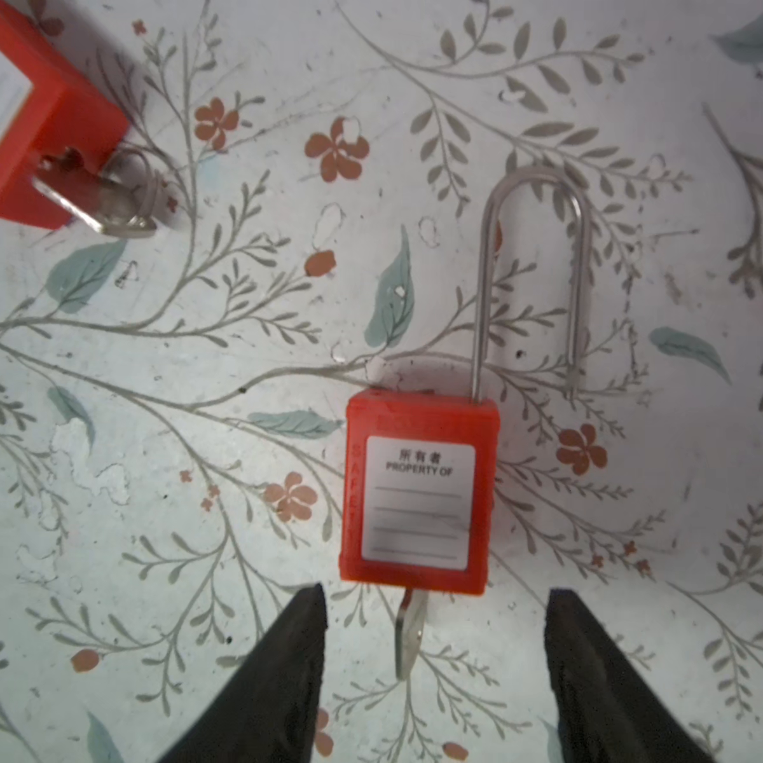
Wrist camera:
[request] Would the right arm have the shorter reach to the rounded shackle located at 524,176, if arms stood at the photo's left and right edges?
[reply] Yes
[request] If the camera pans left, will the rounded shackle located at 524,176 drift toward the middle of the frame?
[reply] No
